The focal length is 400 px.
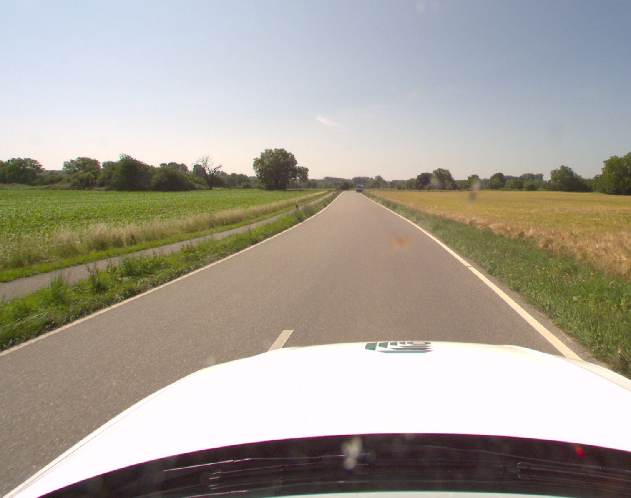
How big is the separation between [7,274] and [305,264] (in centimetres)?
644

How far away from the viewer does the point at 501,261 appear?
7322mm

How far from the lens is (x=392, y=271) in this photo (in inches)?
311

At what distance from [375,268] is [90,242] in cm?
999

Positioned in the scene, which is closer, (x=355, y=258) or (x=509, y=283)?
(x=509, y=283)

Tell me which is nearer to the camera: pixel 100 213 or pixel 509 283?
pixel 509 283

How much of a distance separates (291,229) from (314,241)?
503cm

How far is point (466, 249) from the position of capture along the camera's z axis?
9.30m

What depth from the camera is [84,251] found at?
545 inches

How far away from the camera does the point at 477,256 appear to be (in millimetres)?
8588

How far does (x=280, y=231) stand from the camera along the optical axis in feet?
56.4

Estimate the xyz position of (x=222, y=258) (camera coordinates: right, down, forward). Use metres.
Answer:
(-2.23, 0.18, 11.07)

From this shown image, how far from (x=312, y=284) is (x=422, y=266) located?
2467 millimetres

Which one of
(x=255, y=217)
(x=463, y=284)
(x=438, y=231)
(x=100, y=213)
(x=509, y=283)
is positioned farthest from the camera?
(x=100, y=213)

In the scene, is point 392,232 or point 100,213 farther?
point 100,213

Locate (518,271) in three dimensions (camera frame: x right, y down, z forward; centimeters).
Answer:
(330, 40, 620)

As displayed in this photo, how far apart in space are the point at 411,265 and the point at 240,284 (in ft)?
11.1

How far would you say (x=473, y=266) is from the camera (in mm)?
8012

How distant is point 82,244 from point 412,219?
14.1 m

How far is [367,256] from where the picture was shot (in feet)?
32.7

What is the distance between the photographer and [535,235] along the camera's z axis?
10.1 meters

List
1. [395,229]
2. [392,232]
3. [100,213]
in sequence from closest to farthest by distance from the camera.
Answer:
1. [392,232]
2. [395,229]
3. [100,213]

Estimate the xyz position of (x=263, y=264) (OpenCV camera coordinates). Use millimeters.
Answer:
(-1073, 320, 9659)
